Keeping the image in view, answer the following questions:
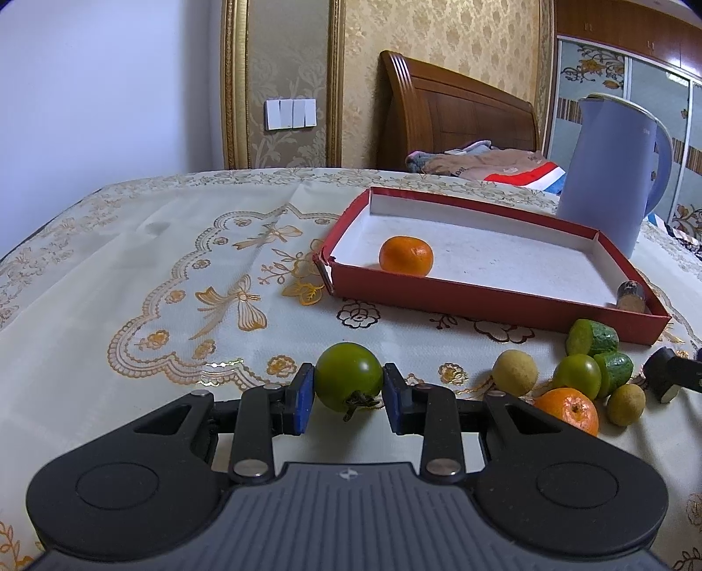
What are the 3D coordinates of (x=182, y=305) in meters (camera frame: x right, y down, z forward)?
(-0.131, 0.010, 0.238)

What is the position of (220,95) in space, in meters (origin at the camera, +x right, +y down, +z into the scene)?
(-0.331, -0.512, 0.696)

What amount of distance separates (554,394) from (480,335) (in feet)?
0.289

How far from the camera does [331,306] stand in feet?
0.804

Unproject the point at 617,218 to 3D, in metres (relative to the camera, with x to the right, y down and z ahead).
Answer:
(0.384, -0.105, 0.342)

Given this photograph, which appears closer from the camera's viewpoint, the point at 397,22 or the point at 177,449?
the point at 177,449

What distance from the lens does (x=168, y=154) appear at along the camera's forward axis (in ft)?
2.470

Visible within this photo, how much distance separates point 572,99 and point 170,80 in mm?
3632

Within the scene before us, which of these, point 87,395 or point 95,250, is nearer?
point 87,395

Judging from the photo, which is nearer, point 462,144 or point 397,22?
point 397,22

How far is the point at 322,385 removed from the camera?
0.465 feet

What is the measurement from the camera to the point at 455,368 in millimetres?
198

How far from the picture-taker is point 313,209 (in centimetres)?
41.2

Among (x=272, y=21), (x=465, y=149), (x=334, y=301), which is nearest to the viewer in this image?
(x=334, y=301)

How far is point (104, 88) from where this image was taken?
53.1 centimetres

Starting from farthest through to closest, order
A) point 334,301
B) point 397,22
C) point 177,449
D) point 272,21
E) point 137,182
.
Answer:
point 397,22 > point 272,21 > point 137,182 > point 334,301 > point 177,449

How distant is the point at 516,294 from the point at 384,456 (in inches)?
5.70

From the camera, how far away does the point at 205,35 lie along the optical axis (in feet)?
2.087

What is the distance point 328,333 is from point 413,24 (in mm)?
1446

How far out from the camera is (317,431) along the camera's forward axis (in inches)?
6.23

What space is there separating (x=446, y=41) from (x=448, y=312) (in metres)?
1.606

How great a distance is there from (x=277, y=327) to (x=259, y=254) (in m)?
0.098

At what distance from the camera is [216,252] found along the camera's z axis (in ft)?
1.024
